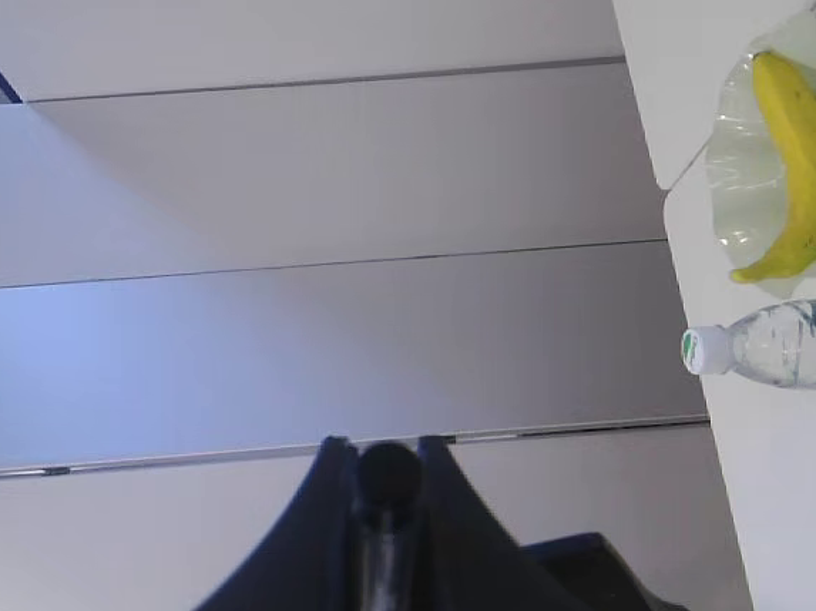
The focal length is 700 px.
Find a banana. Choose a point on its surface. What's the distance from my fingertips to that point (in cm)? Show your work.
Where the fingertips would meet: at (379, 457), depth ≈ 12.1 cm
Banana: at (796, 154), depth ≈ 56.8 cm
Forward = object depth - fingertip depth = 56.8 - 12.1 = 44.7 cm
Right of the fingertips ≈ 33.3 cm
Down from the fingertips ≈ -15.1 cm
Straight-line distance = √(forward² + right² + down²) = √(44.7² + 33.3² + (-15.1)²) = 57.7 cm
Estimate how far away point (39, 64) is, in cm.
144.3
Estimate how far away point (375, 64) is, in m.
1.515
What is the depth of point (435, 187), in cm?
149.7
